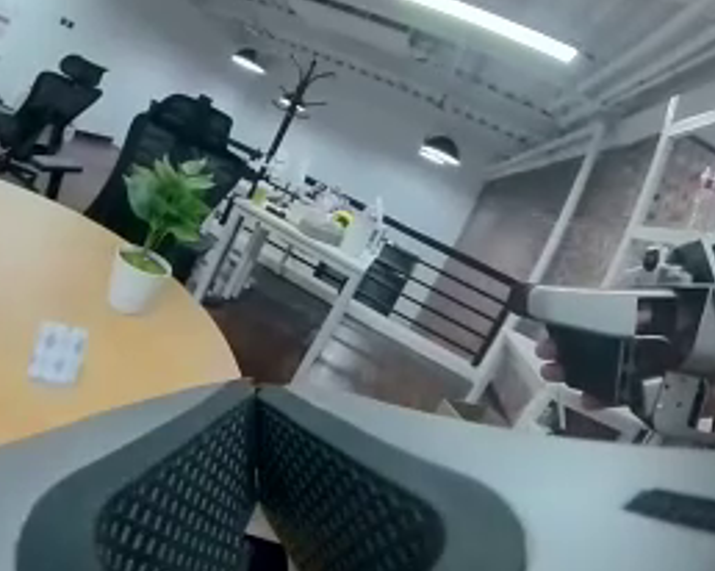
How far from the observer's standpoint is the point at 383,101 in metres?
5.25

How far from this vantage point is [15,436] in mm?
369

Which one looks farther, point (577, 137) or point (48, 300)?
point (577, 137)

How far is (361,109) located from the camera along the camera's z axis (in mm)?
5279

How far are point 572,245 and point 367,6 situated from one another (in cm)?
295.8

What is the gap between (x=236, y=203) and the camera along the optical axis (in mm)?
2221

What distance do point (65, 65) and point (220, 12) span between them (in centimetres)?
345.5

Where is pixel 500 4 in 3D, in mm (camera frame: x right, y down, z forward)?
(1351, -2292, 3067)

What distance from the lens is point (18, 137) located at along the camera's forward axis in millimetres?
1995

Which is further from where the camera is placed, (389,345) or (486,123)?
(486,123)

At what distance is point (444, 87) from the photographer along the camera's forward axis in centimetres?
485.3

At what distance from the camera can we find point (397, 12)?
11.603ft

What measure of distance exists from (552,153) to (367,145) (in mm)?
2317

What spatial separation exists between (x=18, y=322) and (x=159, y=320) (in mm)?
281

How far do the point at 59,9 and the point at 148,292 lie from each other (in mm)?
4983

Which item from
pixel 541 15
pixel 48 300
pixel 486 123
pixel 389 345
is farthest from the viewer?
pixel 486 123

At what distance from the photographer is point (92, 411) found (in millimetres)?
477

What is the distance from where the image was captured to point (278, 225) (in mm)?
2278

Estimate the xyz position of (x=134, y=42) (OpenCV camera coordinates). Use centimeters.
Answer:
(-297.4, -322.0, 444.5)

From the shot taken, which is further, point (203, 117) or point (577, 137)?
point (577, 137)

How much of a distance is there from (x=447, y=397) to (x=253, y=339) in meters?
1.73

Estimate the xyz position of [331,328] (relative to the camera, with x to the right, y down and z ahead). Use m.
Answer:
(-0.146, 0.248, 2.461)

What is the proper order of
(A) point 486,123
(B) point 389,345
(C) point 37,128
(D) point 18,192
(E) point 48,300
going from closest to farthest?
(E) point 48,300 → (D) point 18,192 → (C) point 37,128 → (B) point 389,345 → (A) point 486,123
